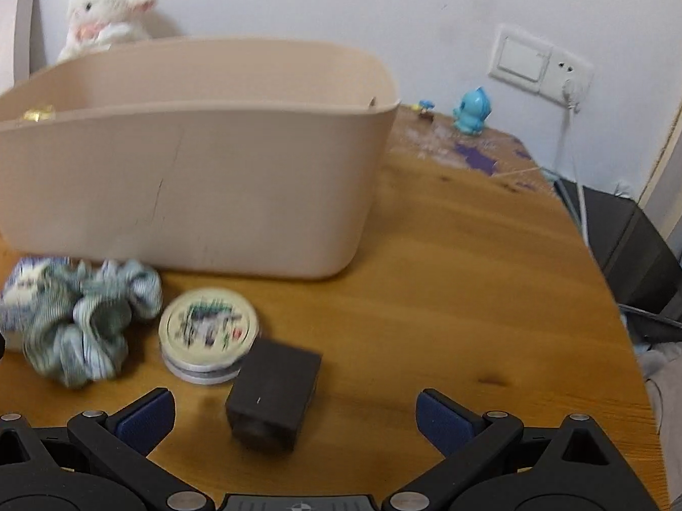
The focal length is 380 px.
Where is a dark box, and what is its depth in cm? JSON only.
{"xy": [272, 405], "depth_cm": 15.5}
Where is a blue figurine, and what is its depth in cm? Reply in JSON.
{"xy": [470, 111], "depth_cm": 45.0}
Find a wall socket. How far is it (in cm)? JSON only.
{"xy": [541, 64], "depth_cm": 40.7}
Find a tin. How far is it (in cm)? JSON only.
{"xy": [208, 333], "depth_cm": 19.0}
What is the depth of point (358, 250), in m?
0.273
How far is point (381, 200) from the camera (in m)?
0.323
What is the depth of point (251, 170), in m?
0.169
